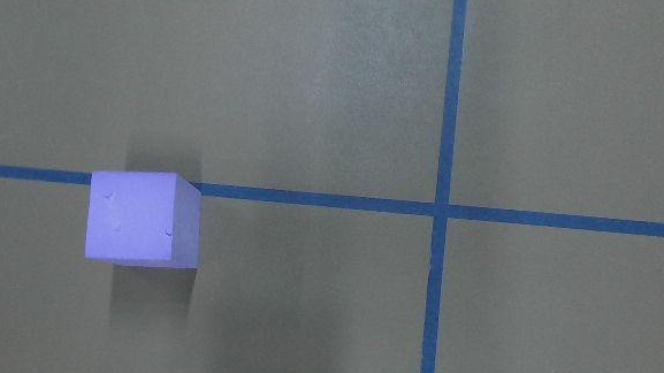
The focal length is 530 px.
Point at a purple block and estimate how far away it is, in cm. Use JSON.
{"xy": [143, 213], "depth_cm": 36.1}
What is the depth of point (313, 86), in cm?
42.2
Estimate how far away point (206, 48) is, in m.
0.436
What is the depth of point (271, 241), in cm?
41.0
